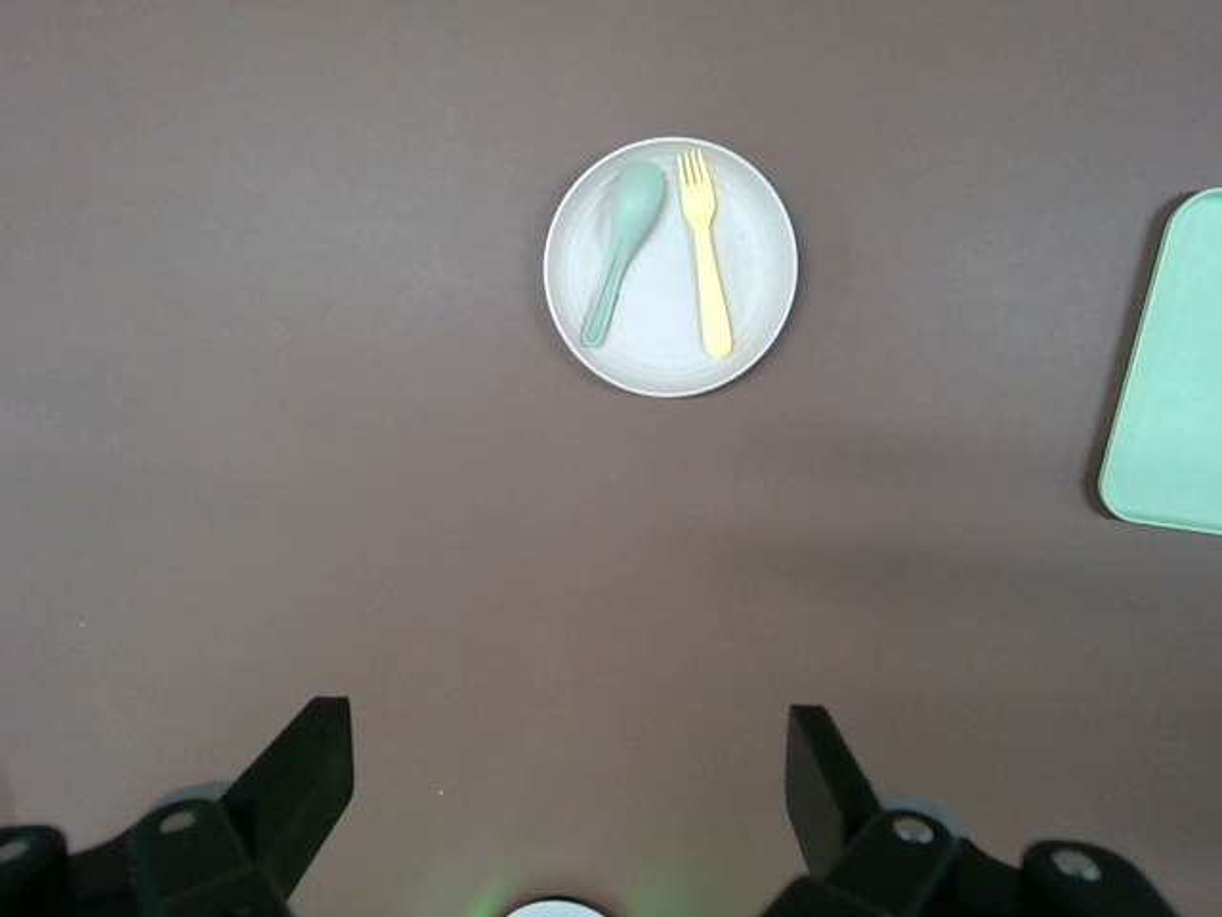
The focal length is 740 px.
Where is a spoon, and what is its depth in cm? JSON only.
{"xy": [615, 260], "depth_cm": 59.5}
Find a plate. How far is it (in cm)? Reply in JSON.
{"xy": [757, 268], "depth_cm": 59.7}
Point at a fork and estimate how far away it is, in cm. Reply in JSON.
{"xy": [707, 268], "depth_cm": 59.2}
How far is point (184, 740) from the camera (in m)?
0.70
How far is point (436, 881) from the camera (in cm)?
71.5
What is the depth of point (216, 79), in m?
0.60
